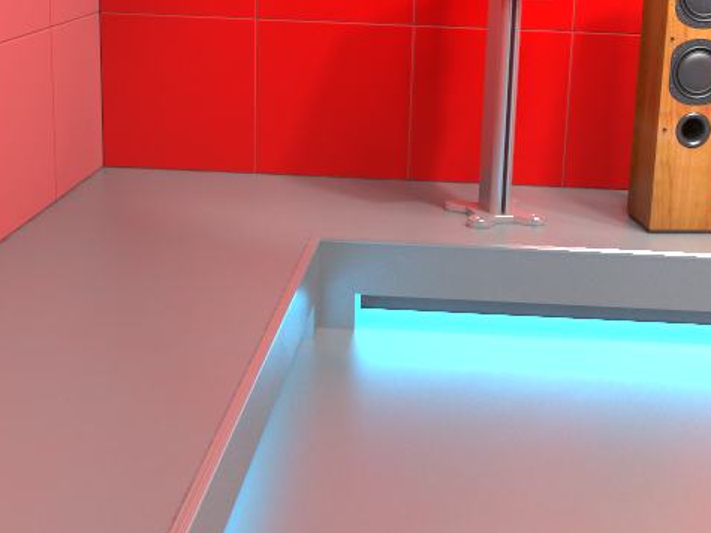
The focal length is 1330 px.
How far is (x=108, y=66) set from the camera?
14.1ft

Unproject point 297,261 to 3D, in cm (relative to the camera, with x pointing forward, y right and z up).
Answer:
(334, -15, 1)

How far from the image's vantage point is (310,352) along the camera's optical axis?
11.3 feet

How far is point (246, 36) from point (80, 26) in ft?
1.70

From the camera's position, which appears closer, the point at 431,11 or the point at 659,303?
the point at 659,303

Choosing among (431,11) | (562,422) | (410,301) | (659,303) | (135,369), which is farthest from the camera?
(431,11)

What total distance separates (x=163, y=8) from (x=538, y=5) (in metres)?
1.18

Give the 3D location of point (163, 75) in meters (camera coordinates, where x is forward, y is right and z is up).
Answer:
(4.28, -0.61, 0.61)

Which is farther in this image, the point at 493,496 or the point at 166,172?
the point at 166,172

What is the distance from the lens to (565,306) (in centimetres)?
375

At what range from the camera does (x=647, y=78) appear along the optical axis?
3708mm

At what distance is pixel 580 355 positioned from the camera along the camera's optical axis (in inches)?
136

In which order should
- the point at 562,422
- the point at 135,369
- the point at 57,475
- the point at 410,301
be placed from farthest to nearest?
1. the point at 410,301
2. the point at 562,422
3. the point at 135,369
4. the point at 57,475

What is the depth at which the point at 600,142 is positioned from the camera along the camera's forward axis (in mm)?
4210

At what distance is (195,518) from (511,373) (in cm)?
146

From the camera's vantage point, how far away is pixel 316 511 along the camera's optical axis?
8.42 ft

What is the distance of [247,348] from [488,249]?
101cm

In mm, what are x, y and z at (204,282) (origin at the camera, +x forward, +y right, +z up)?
(3150, -355, -37)

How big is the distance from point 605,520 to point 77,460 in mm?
1020

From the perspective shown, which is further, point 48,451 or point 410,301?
point 410,301

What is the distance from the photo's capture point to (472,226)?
146 inches

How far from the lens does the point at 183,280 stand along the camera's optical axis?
316 cm

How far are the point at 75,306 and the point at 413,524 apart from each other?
0.93 metres
